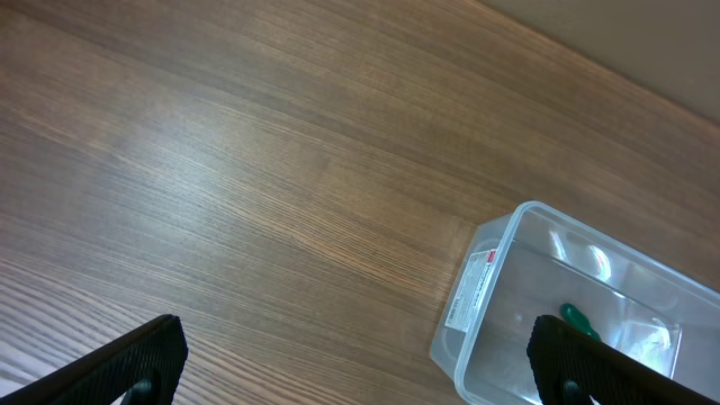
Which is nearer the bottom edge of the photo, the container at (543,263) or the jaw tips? The jaw tips are closer to the bottom edge than the container at (543,263).
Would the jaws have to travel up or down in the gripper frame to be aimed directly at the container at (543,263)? Shift down.
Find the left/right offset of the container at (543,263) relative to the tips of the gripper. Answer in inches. Estimate: 8.4 in to the right.
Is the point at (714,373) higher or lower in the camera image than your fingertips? The point at (714,373) is lower in the camera image.
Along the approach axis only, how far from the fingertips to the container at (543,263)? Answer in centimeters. Still 28.3 cm.
